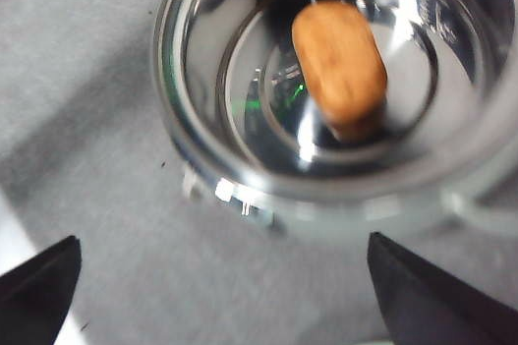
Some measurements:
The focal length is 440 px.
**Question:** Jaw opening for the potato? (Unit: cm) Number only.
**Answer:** 5.1

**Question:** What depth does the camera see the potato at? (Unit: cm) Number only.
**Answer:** 29.1

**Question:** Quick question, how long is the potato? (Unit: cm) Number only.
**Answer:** 10.8

